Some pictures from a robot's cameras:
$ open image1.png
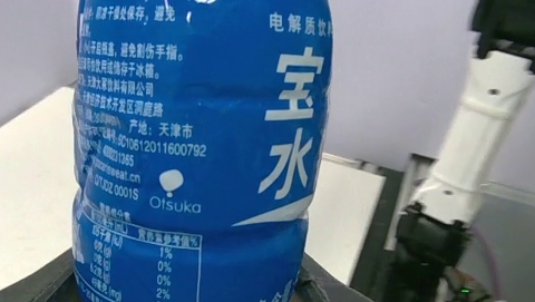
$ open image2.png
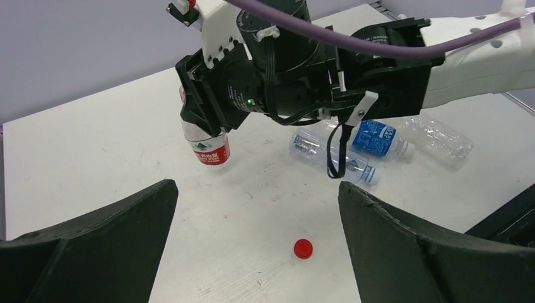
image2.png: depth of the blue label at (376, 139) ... 54.0 cm.
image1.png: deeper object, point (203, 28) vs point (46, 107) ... Point (46, 107).
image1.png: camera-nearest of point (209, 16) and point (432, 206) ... Point (209, 16).
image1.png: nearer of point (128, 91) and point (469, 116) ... Point (128, 91).
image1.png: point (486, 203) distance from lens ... 84.0 cm.
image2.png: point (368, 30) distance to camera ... 24.1 cm.
